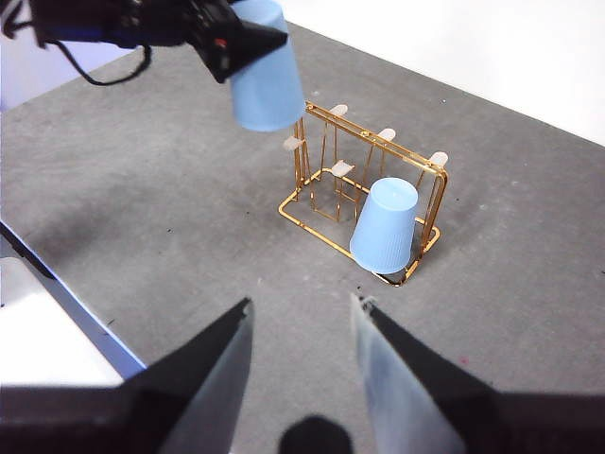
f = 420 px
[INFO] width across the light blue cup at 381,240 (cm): 6.7
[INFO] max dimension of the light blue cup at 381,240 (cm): 12.4
